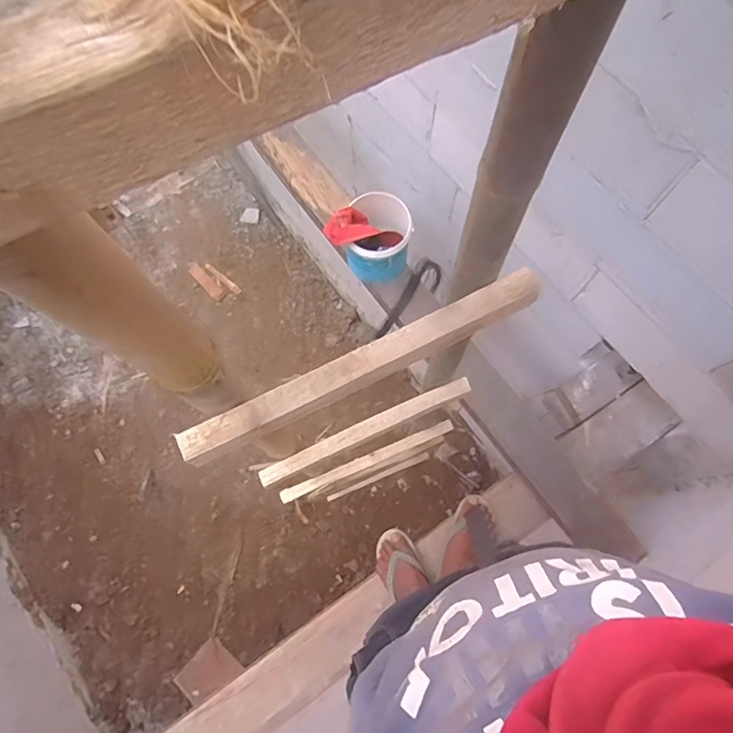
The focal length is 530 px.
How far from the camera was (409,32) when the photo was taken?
0.636 ft

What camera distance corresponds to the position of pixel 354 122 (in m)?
1.88

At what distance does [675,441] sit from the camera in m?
1.46

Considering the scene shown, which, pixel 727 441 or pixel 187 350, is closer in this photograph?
pixel 187 350

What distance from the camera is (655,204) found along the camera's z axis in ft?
3.40

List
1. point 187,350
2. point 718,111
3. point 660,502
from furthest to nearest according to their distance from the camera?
point 660,502, point 718,111, point 187,350

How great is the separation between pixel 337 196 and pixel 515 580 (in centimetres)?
147.3

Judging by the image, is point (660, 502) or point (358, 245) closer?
point (358, 245)

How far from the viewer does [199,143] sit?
194 millimetres

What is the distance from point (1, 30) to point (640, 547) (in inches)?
58.90

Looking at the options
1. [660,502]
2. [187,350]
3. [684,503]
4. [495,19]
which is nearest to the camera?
[495,19]

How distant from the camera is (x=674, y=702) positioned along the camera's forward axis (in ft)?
0.69

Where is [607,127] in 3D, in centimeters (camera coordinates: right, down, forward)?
(46.1, -45.8, 101.5)

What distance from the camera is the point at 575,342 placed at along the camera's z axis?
1636mm

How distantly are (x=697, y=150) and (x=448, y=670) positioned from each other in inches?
36.57

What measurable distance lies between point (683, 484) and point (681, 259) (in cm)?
86.1

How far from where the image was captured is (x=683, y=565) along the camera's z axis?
3.846ft

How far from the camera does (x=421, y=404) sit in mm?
1149

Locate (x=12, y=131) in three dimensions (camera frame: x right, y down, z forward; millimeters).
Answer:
(-106, -70, 158)

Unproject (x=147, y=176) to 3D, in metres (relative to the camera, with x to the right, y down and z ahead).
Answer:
(-0.081, -0.070, 0.196)

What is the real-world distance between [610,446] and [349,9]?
59.36 inches

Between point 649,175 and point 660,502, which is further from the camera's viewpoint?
point 660,502

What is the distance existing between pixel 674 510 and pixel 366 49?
1.66 meters
